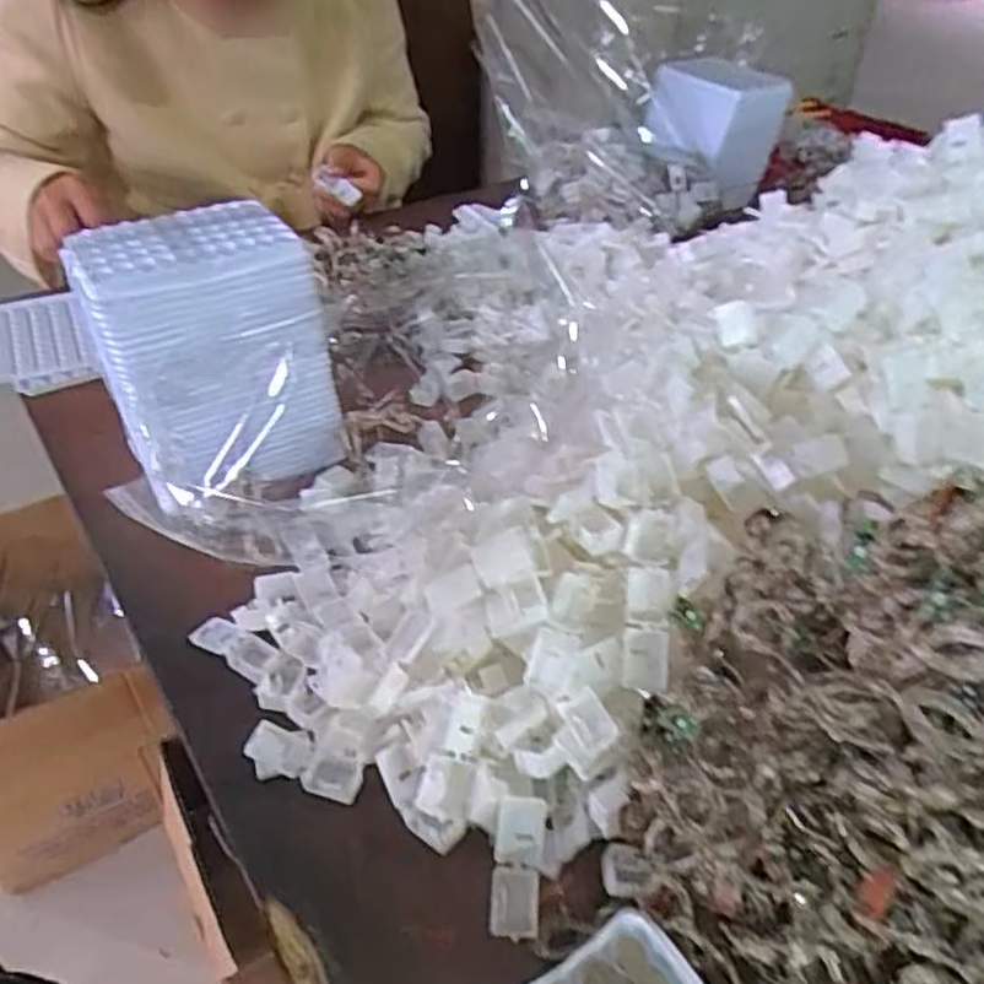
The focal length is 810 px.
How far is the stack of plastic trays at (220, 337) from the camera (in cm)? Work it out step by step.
Edges: (159, 216), (240, 497)
Physical size ≈ 18.4 cm
Size in pixels = sqrt((240 - 159)^2 + (497 - 216)^2) = 292 px
Depth = focal length * physical size / size in pixels = 810 * 18.4 / 292 = 51.0 cm
